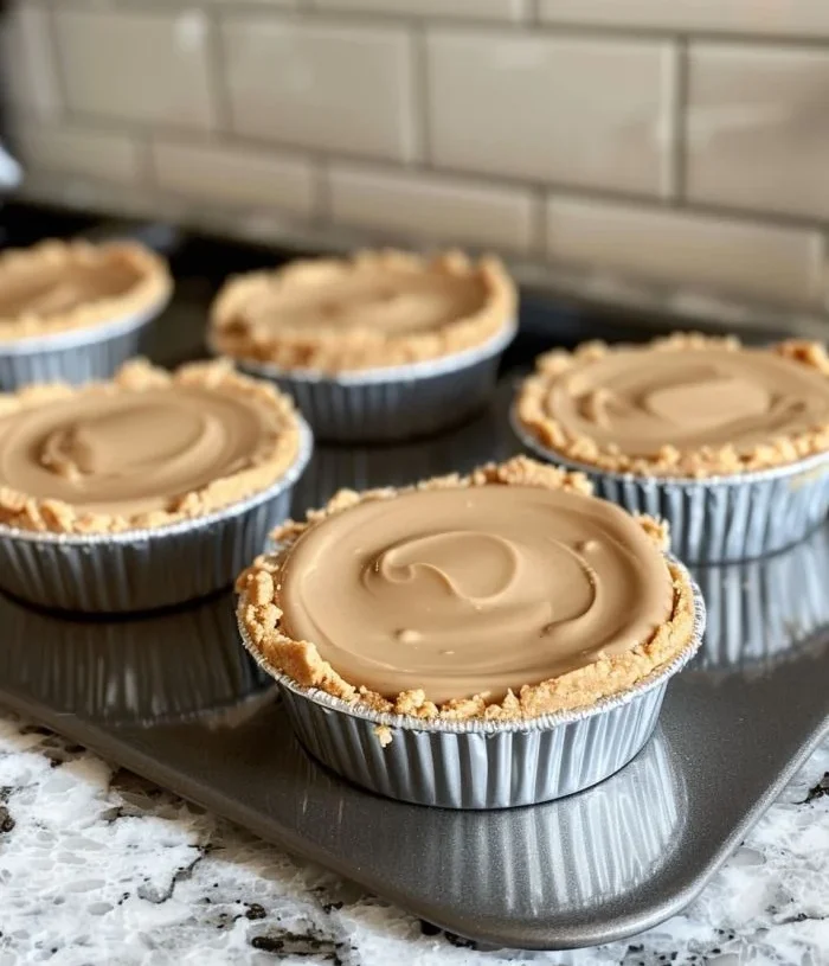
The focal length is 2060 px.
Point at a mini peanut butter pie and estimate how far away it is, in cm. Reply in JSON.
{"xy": [468, 609], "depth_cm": 55.4}
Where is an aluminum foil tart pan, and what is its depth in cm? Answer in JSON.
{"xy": [481, 744], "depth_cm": 52.2}
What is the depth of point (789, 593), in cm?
63.8
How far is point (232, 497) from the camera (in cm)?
64.1
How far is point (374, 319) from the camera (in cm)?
77.8
